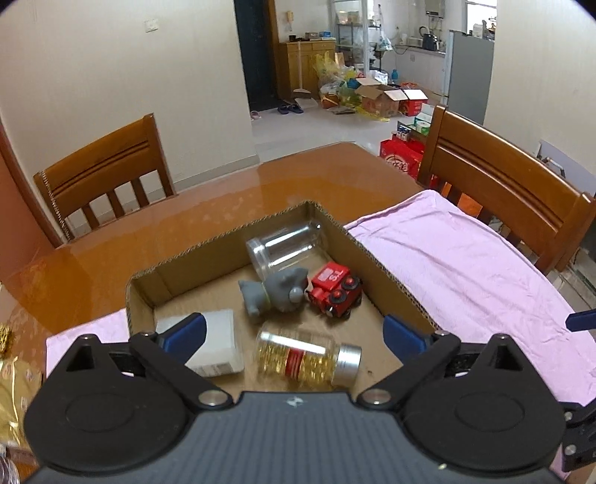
distance from camera to the grey toy? Reply in plain English. 272mm or so.
The red toy truck — depth? Reply in plain English. 273mm or so.
Width of the red toy truck please. Reply in plain English. The red toy truck: about 52mm.
Camera distance of the cardboard box at [199, 279]? Reply in plain English. That's 331mm.
